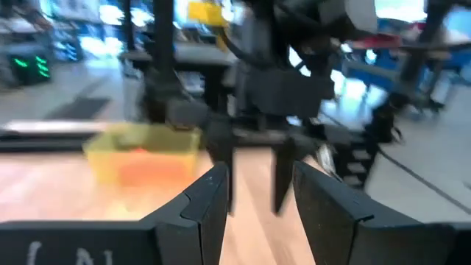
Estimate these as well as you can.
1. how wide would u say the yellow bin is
The width of the yellow bin is 0.184 m.
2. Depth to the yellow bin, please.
The image puts the yellow bin at a depth of 0.401 m.
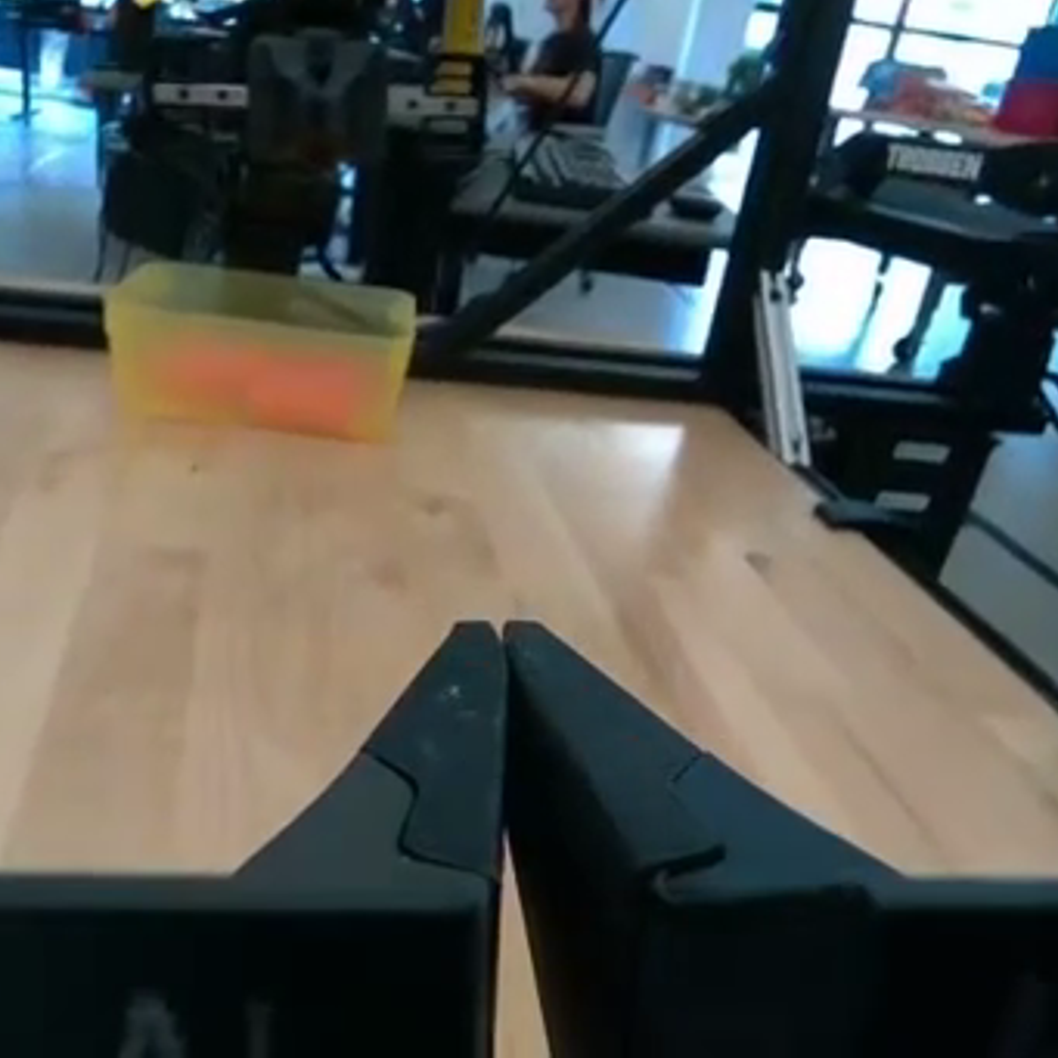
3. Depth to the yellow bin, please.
The image puts the yellow bin at a depth of 0.565 m.
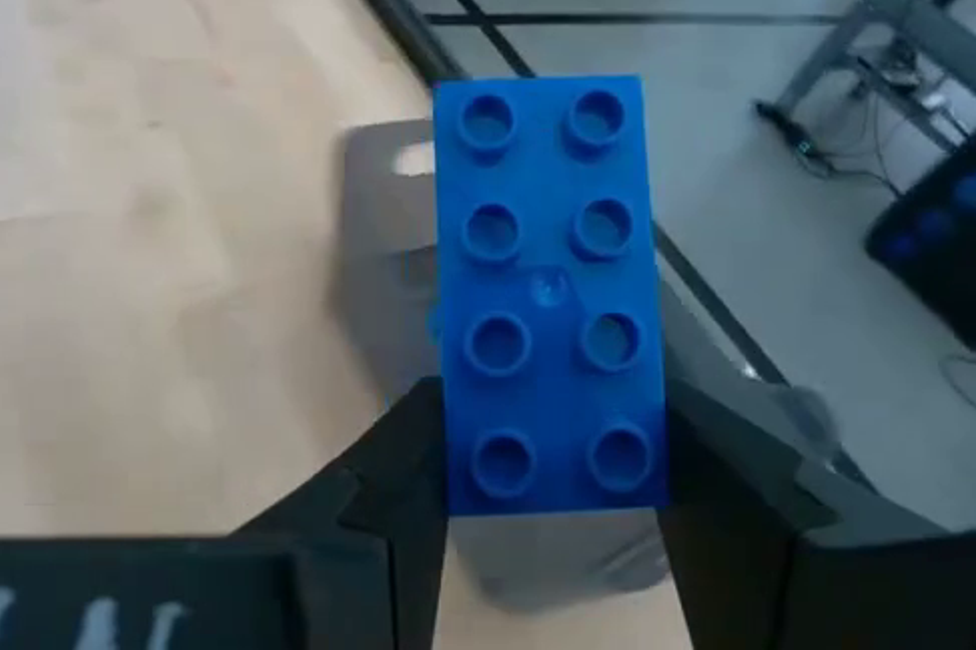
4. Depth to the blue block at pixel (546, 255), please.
The image puts the blue block at pixel (546, 255) at a depth of 0.096 m.
